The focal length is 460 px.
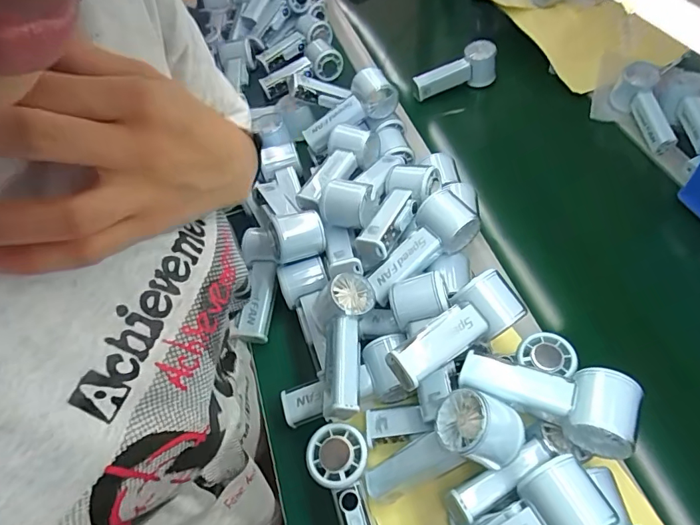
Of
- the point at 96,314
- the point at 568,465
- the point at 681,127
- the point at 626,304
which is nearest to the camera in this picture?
the point at 96,314

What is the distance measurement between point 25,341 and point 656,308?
779 mm

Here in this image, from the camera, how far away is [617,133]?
2.373 ft

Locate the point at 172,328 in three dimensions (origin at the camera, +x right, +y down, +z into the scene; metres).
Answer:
(-0.087, 0.033, 0.233)

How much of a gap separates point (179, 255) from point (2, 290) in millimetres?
75

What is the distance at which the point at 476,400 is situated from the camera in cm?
39.1

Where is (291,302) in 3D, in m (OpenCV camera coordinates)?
(-0.070, 0.048, 0.568)

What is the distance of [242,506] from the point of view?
440mm

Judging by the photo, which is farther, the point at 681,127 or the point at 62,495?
the point at 681,127

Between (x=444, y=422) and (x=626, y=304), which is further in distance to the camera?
(x=626, y=304)

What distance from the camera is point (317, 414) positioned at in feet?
1.63

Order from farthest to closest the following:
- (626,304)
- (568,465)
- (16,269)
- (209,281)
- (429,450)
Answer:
(626,304) → (429,450) → (568,465) → (209,281) → (16,269)

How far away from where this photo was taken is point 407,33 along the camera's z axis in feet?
4.62

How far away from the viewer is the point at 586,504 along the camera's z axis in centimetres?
35.3

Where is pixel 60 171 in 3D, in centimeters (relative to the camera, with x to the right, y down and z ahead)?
(-12.4, -3.9, 20.6)

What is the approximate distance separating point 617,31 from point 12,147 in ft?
2.97

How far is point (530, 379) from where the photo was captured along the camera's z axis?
0.43 metres

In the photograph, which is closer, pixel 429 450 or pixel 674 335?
pixel 429 450

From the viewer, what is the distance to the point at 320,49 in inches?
32.77

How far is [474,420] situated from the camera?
384mm

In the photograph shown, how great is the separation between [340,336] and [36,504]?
0.33 meters

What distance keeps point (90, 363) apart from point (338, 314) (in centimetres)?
31.0

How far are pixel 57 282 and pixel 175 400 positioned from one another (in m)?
0.08
